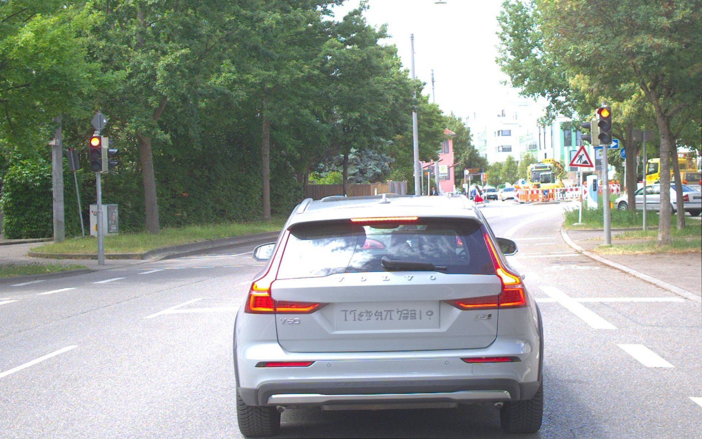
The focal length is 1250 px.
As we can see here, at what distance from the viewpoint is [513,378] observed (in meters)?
6.82

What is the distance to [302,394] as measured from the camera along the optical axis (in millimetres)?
6764

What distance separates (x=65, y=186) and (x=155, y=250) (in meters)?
12.2

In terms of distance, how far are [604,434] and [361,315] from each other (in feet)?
6.48

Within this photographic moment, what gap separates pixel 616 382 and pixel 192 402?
333cm

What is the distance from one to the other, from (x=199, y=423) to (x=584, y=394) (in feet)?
9.50

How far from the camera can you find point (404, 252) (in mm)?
8647

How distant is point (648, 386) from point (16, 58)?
1864 cm

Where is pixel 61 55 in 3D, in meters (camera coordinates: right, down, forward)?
(-5.93, -3.26, 25.82)

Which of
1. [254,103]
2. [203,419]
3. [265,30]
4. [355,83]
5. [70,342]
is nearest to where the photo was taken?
[203,419]

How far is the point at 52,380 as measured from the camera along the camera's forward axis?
10.9 m

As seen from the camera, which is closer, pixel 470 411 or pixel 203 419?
pixel 470 411

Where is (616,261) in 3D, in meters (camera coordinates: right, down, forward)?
(5.18, 0.88, 24.22)

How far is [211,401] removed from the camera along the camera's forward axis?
933 centimetres

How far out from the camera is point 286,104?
161ft

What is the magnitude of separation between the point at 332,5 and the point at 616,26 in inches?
1058

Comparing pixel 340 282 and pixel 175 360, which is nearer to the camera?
pixel 340 282

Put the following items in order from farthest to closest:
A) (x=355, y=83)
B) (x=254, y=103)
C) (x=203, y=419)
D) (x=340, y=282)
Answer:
1. (x=254, y=103)
2. (x=355, y=83)
3. (x=203, y=419)
4. (x=340, y=282)

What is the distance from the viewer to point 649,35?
25.8 m

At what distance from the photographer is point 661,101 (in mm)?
27219

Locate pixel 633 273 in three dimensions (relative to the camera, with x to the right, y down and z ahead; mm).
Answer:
(4827, 987, 21253)

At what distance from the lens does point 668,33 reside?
24185 millimetres

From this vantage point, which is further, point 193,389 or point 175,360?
point 175,360
